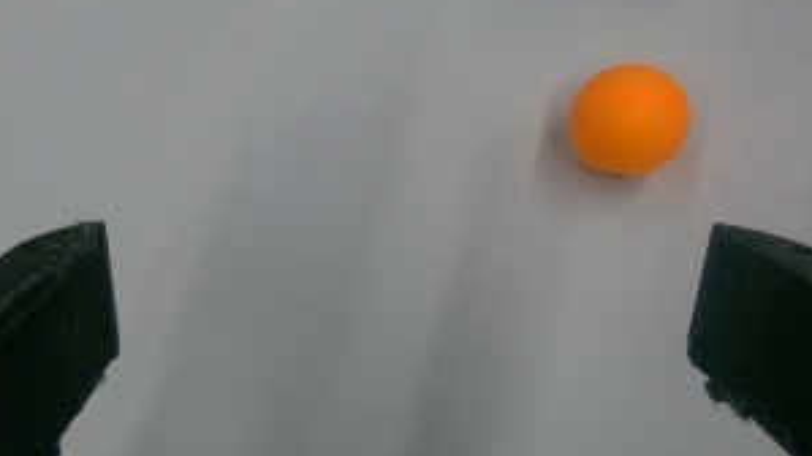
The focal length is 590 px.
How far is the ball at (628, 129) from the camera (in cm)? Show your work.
Actual size ≈ 3.8 cm
Edge pixels: (628, 63), (628, 175)
Apparent size = 175 - 63 = 112 px
Distance from the camera = focal length × actual size / apparent size = 590 × 3.8 / 112 = 20.0 cm
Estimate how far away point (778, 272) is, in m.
0.07
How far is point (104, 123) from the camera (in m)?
0.30
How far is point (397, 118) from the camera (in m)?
0.26
